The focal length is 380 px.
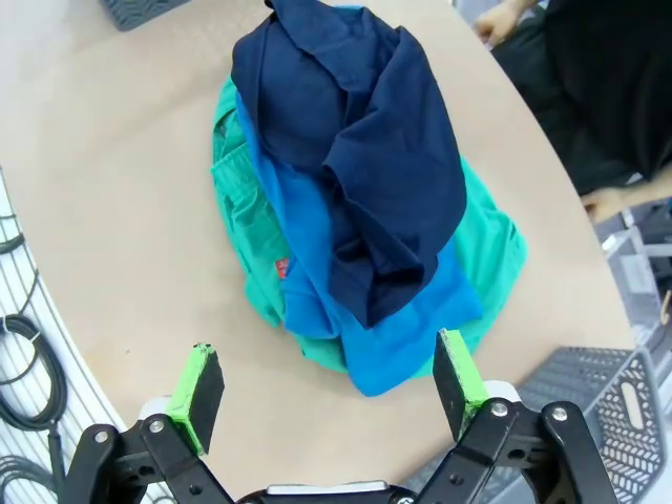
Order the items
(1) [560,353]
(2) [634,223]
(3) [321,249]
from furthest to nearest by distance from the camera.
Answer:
(2) [634,223]
(1) [560,353]
(3) [321,249]

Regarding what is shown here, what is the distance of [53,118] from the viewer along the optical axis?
12.76 inches

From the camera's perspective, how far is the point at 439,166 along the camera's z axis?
0.270m

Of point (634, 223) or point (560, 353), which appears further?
point (634, 223)

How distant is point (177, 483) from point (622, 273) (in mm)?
2062

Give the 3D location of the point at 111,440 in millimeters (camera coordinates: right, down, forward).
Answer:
(-58, 46, 80)

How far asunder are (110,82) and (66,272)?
0.691ft

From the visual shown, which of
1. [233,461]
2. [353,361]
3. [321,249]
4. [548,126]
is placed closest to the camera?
[321,249]

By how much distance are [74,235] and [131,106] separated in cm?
14.7

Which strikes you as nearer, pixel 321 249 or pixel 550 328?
pixel 321 249

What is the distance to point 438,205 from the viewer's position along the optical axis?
0.274 meters

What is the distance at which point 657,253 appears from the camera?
138.7 cm

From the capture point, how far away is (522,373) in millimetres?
399

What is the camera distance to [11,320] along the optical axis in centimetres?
40.5

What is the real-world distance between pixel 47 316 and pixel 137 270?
0.835 feet

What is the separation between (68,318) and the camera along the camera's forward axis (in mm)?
320

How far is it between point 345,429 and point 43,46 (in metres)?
0.582

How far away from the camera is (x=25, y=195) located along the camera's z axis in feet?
1.035

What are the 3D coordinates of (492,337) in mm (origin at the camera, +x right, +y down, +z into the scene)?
(173, 82, 394)

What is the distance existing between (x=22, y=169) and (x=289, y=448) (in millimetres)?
420

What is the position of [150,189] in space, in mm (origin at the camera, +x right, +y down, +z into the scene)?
(-181, -72, 342)

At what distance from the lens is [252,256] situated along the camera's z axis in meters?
0.320
